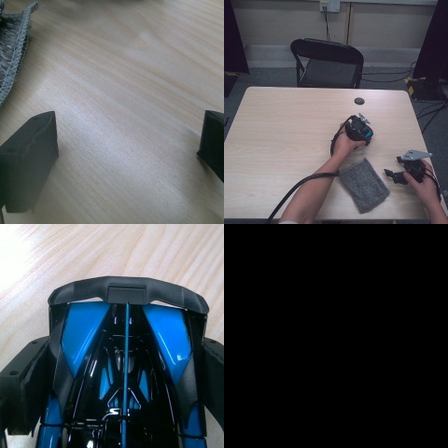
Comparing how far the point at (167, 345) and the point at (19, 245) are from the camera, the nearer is the point at (167, 345).
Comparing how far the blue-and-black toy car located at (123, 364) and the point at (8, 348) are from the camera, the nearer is the blue-and-black toy car located at (123, 364).
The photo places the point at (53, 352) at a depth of 8 cm.
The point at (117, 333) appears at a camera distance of 8 cm.
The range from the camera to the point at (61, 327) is 8 cm.
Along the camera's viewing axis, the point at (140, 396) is 7 cm out.
